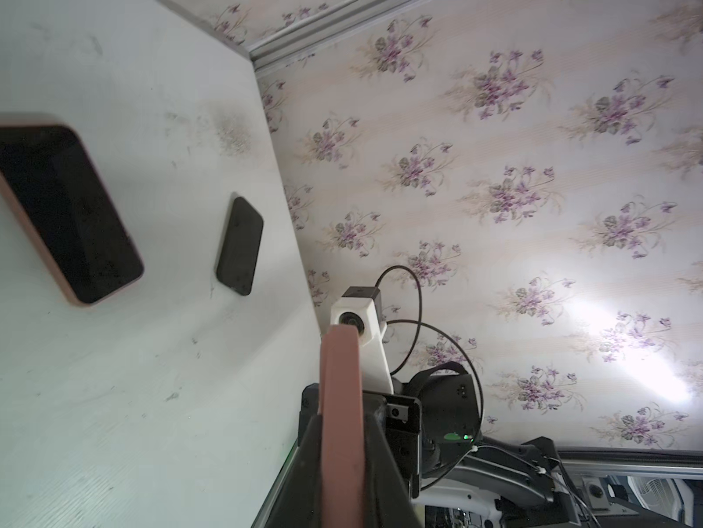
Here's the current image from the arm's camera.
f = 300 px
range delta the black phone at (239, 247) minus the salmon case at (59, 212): 9.0in
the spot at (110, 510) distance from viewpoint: 10.5in
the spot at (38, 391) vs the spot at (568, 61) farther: the spot at (568, 61)
